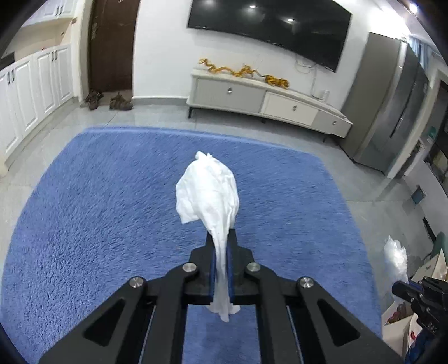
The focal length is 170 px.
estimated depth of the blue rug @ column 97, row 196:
195 mm
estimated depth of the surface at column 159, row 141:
298 mm
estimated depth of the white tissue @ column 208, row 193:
106 mm
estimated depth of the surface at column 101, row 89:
1690 mm
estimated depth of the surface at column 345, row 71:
1257 mm
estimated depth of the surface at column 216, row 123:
1401 mm
